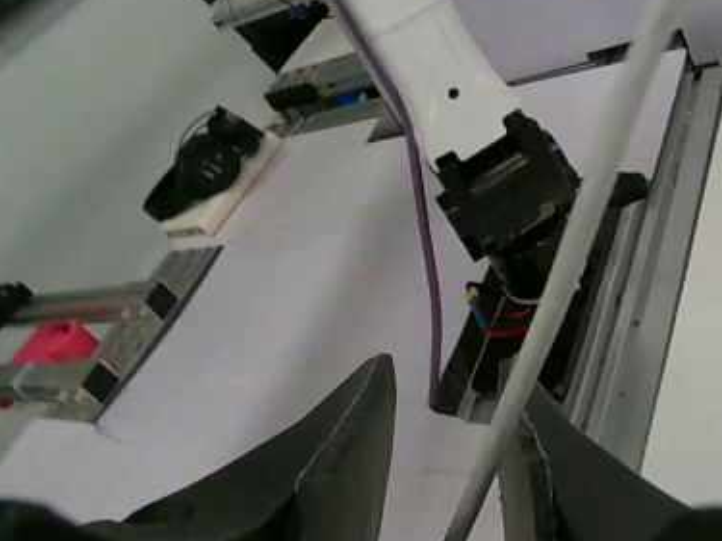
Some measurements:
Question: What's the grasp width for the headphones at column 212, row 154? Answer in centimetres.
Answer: 6.8 centimetres

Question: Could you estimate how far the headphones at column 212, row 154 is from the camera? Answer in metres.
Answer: 0.883 metres

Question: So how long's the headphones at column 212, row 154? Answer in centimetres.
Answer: 15.4 centimetres

